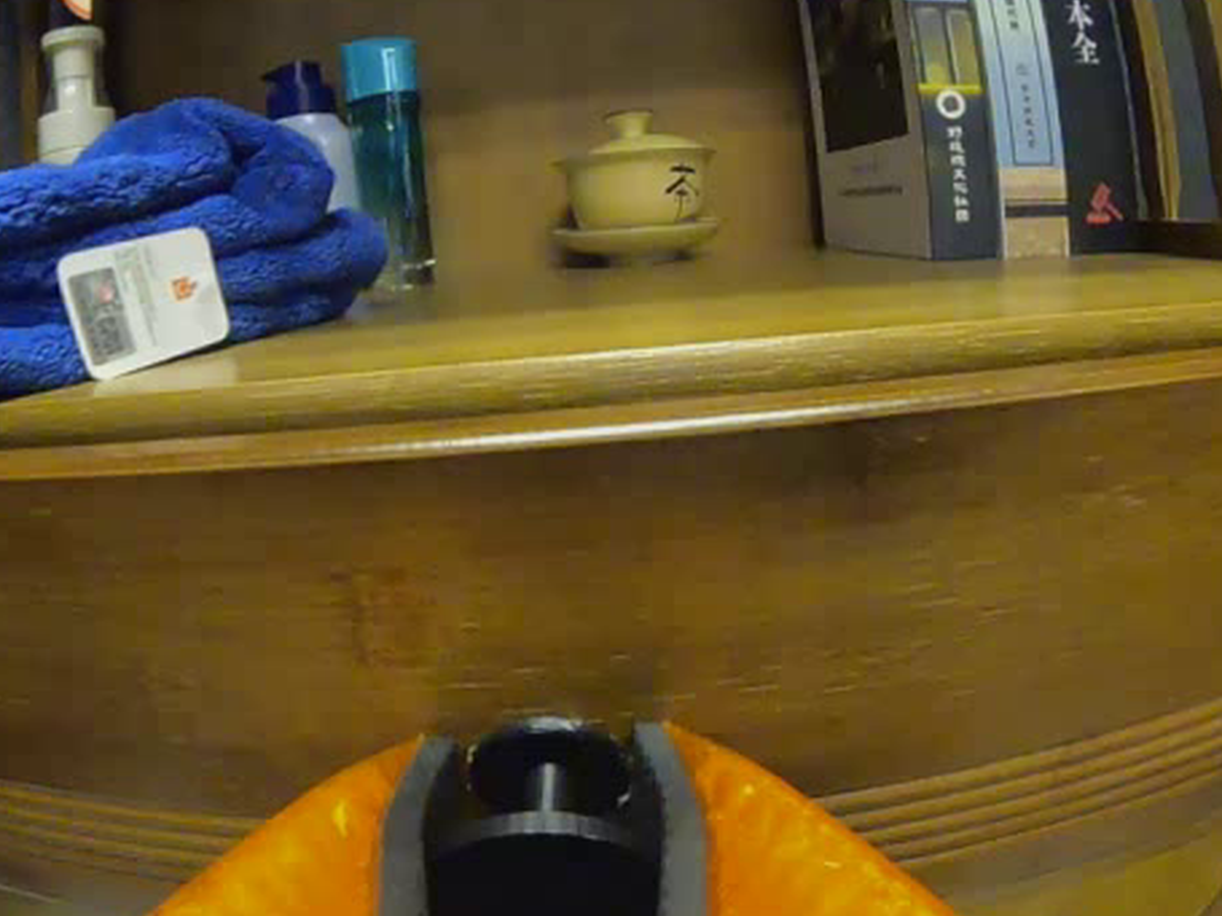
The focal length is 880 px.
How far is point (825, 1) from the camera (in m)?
0.429
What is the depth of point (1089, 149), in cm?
32.7
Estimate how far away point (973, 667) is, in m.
0.164
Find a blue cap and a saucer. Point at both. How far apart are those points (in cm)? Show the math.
Blue cap: at (374, 55), depth ~ 42.4 cm
Saucer: at (624, 243), depth ~ 45.9 cm
Difference in the image plane ~ 17.3 cm
Depth difference = 45.9 - 42.4 = 3.5 cm
Total distance = sqrt(difference in the image plane**2 + depth difference**2) = sqrt(17.3**2 + 3.5**2) = 17.7 cm
